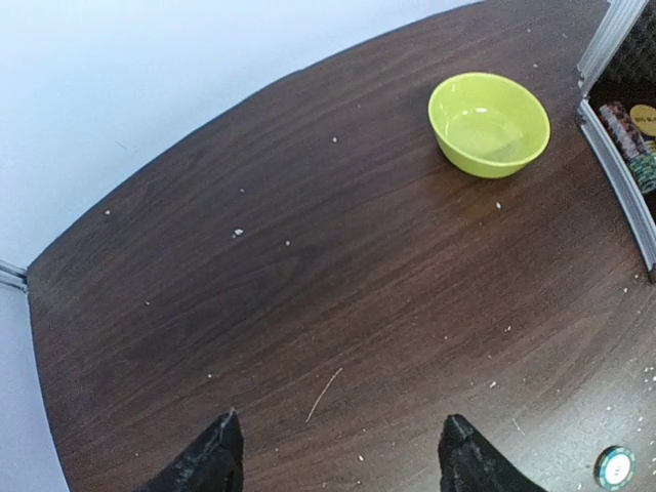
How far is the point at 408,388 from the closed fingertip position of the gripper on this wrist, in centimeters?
18.3

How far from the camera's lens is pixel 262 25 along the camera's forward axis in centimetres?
33.3

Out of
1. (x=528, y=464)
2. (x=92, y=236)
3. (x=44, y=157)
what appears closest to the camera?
(x=528, y=464)

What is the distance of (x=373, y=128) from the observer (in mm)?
348

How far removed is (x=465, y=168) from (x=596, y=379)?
0.731ft

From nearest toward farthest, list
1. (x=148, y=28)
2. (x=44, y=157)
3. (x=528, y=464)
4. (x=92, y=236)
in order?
1. (x=528, y=464)
2. (x=148, y=28)
3. (x=44, y=157)
4. (x=92, y=236)

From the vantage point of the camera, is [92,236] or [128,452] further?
[92,236]

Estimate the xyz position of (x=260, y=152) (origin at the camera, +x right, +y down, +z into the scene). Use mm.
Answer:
(-84, -116, 365)

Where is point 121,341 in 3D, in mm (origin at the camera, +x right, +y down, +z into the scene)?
(-236, 94, 321)

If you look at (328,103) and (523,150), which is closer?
(523,150)

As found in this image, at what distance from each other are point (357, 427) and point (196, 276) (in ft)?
0.69

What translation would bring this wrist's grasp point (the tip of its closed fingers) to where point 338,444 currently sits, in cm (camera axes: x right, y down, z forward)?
(0.1, 10.0, 16.0)

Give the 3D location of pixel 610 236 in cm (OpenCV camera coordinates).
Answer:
(26.6, -2.0, 26.2)

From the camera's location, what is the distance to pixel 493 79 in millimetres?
285

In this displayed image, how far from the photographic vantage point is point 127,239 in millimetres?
364

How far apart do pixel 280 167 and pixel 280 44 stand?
0.548 ft

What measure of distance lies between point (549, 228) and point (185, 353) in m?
0.37

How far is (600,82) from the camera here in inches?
10.58

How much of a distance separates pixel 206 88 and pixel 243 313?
0.901 feet

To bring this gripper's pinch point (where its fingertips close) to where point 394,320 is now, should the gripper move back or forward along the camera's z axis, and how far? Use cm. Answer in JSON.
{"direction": "forward", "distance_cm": 18.7}

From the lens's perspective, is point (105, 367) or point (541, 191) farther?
point (105, 367)

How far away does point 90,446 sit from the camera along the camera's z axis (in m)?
0.29

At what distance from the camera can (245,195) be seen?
0.35 m

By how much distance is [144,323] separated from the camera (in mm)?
323

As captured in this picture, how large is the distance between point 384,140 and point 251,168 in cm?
14.6

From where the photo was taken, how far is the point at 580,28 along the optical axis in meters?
0.36

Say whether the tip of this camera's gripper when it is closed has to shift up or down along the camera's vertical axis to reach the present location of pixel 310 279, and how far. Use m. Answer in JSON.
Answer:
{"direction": "up", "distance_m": 0.033}
